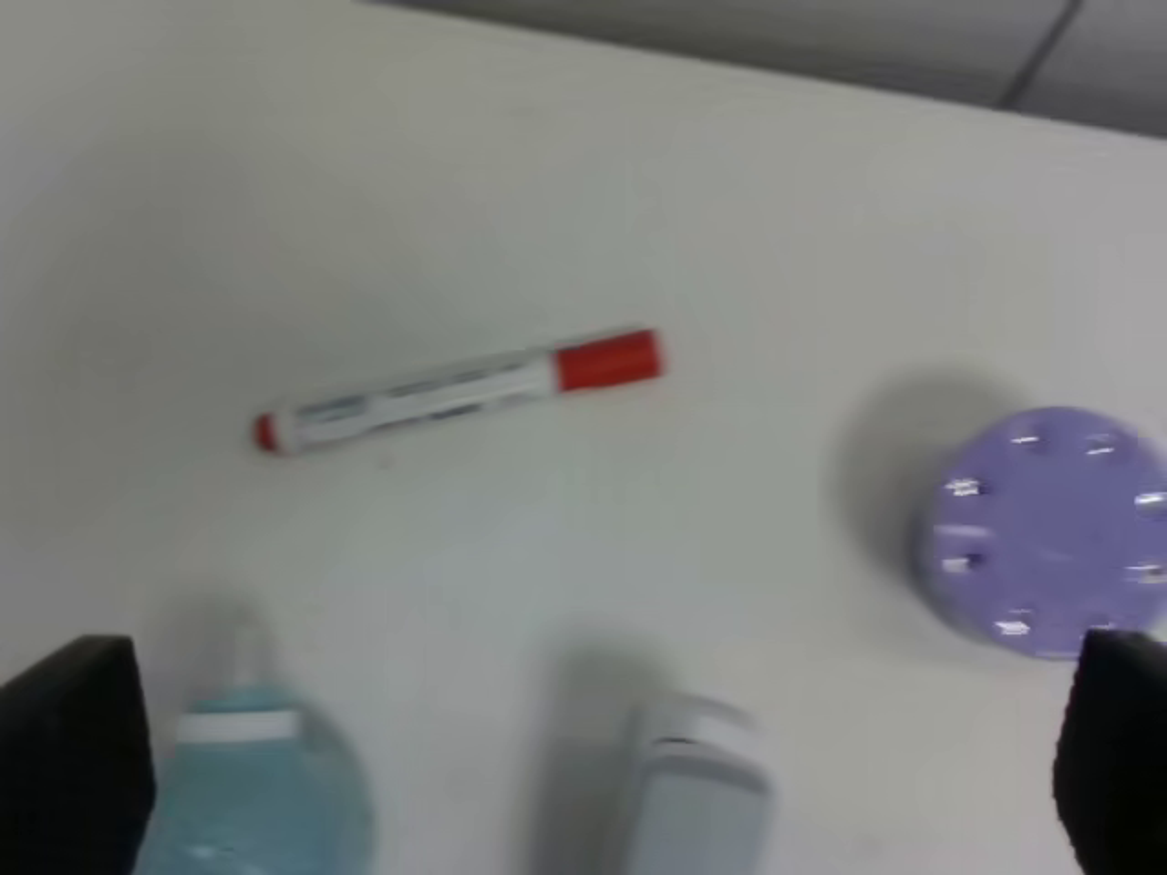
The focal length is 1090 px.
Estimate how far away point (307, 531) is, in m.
0.384
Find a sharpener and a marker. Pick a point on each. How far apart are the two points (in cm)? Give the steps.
Sharpener: pixel (258, 802), depth ≈ 33.2 cm
Marker: pixel (458, 387), depth ≈ 37.3 cm
Gap across the image ≈ 13.8 cm
Depth gap = 37.3 - 33.2 = 4.1 cm
Distance = √(gap across the image² + depth gap²) = √(13.8² + 4.1²) = 14.4 cm
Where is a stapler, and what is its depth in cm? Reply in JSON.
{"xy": [693, 802], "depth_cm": 29.4}
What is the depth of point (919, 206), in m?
0.405
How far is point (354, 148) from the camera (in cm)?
41.3
